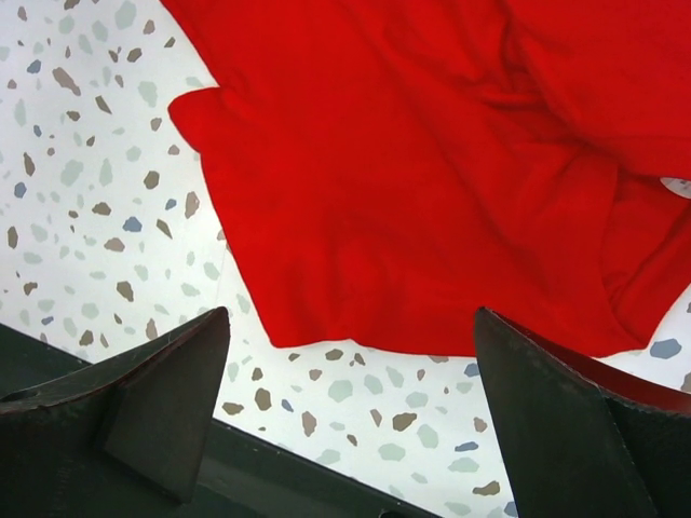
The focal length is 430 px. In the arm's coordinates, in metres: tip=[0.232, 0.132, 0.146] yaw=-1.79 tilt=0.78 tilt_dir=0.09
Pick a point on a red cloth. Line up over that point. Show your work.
Red cloth: at (418, 162)
Going straight down, the gripper lands at: (412, 264)
Error right in the picture ≈ 0.004 m
Error up in the picture ≈ 0.064 m
Picture right, in the arm's axes = (cos(yaw), sin(yaw)) = (cos(-1.79), sin(-1.79)) = (-0.217, -0.976)
Picture up, in the arm's axes = (-sin(yaw), cos(yaw)) = (0.976, -0.217)
Move = error right × picture right + error up × picture up = 0.004 × (-0.217, -0.976) + 0.064 × (0.976, -0.217) = (0.062, -0.018) m
Target = tip + move = (0.232, 0.132) + (0.062, -0.018) = (0.294, 0.114) m
Distance to move = √(0.062² + (-0.018)²) = 0.065 m
Lined up before moving (within 0.02 m)? 0.065 ≥ 0.02, so no
